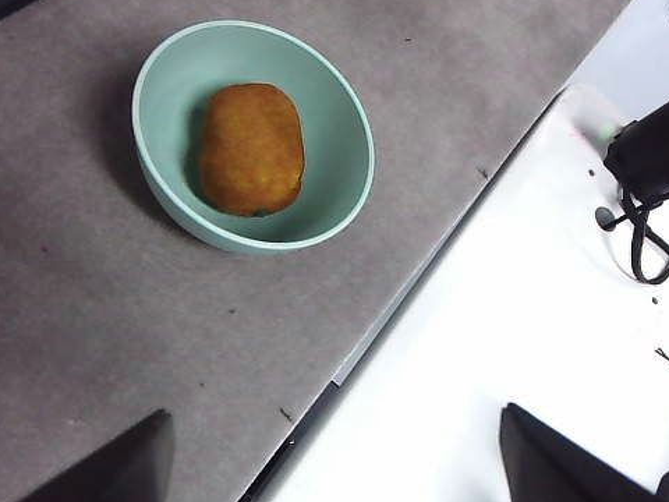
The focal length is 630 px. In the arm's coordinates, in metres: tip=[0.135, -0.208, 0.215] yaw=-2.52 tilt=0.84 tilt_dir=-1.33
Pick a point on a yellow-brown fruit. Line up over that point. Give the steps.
Yellow-brown fruit: pixel (251, 148)
Spot straight below the gripper: (179, 495)
Gap right in the picture ≈ 0.011 m
Gap up in the picture ≈ 0.157 m
Picture right, in the arm's axes = (cos(yaw), sin(yaw)) = (cos(-2.52), sin(-2.52)) = (-0.813, -0.582)
Picture up, in the arm's axes = (-sin(yaw), cos(yaw)) = (0.582, -0.813)
Move = gap right × picture right + gap up × picture up = 0.011 × (-0.813, -0.582) + 0.157 × (0.582, -0.813) = (0.082, -0.134) m
Target = tip + move = (0.135, -0.208) + (0.082, -0.134) = (0.217, -0.342) m
Distance to move = √(0.082² + (-0.134)²) = 0.157 m
Lined up before the move (within 0.02 m)? 0.157 ≥ 0.02, so no
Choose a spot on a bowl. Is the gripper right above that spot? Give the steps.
Bowl: pixel (162, 133)
Spot straight below the gripper: (179, 495)
Gap right in the picture ≈ -0.029 m
Gap up in the picture ≈ 0.176 m
Picture right, in the arm's axes = (cos(yaw), sin(yaw)) = (cos(-2.52), sin(-2.52)) = (-0.813, -0.582)
Picture up, in the arm's axes = (-sin(yaw), cos(yaw)) = (0.582, -0.813)
Move = gap right × picture right + gap up × picture up = -0.029 × (-0.813, -0.582) + 0.176 × (0.582, -0.813) = (0.126, -0.126) m
Target = tip + move = (0.135, -0.208) + (0.126, -0.126) = (0.261, -0.334) m
Distance to move = √(0.126² + (-0.126)²) = 0.178 m
Lined up (within 0.02 m)? 0.178 ≥ 0.02, so no
